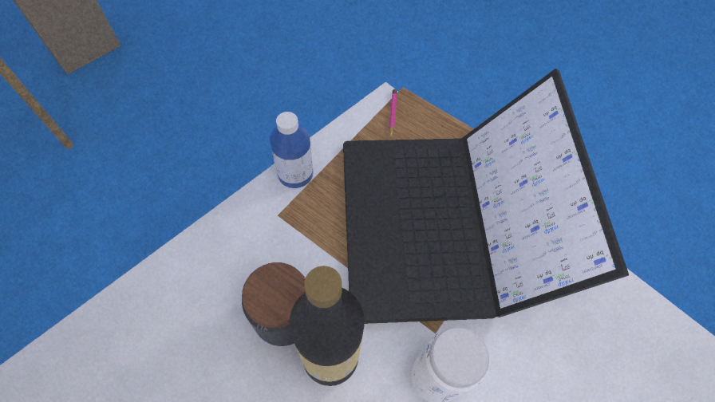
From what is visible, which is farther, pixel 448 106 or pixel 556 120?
pixel 448 106

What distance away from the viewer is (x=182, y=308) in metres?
0.66

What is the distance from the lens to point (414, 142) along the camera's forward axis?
79.9cm

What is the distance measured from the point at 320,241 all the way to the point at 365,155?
168 mm

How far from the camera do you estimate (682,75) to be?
1.83 meters

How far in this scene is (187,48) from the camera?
1818mm

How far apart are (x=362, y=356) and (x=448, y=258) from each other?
188mm

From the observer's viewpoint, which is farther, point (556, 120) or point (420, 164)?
point (420, 164)

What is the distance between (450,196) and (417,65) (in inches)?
46.50

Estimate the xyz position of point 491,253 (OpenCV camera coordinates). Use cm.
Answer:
(19.8, 7.7, 69.1)

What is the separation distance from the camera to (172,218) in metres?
1.46

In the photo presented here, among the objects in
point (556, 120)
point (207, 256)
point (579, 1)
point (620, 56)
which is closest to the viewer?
point (556, 120)

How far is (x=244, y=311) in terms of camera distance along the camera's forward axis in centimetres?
57.7

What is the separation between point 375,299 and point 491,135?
319mm

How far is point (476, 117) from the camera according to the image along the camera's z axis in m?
1.70

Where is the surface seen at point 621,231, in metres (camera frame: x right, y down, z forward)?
(0.837, 0.097, 1.490)

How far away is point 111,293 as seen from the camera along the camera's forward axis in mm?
671
